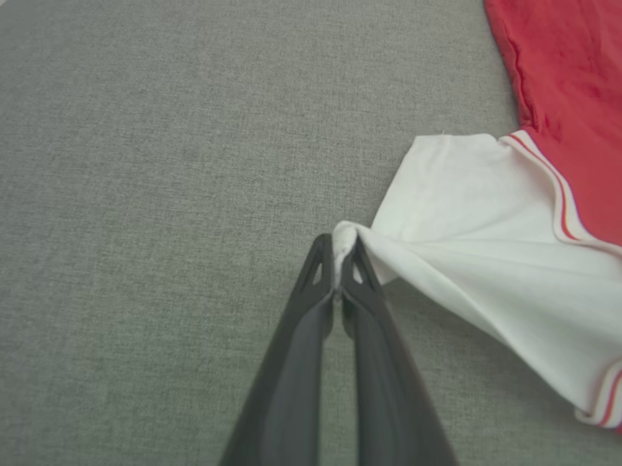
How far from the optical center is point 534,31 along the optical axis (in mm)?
205

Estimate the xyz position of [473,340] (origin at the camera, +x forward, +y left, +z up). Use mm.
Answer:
(130, -68, -45)

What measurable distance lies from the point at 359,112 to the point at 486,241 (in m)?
0.093

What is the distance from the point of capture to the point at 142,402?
0.121 meters

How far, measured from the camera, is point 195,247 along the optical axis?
0.140m

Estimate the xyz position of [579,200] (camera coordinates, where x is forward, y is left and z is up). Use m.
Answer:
(0.146, -0.132, 0.016)

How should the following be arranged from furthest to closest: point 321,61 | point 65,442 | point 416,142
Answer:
point 321,61
point 416,142
point 65,442

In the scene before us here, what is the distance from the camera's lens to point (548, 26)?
0.680 feet

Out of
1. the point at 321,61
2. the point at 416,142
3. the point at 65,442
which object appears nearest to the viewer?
the point at 65,442

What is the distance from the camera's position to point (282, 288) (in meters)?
0.135

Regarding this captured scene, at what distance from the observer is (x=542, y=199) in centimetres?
14.3

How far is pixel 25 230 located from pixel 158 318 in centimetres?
7.4

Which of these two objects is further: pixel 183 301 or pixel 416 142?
pixel 416 142

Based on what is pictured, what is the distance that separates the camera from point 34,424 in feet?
0.385

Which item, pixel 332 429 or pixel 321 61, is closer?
pixel 332 429

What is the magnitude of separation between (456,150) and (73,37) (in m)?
0.245

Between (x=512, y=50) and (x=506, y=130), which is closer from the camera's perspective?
(x=506, y=130)

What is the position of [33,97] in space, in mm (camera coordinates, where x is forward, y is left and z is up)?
(170, 153, 75)

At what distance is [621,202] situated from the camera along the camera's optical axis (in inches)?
5.77

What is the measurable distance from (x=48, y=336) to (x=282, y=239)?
0.100m

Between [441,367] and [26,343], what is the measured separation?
16.5cm

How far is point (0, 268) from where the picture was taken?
5.23 inches

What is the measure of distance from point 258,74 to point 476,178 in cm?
13.3
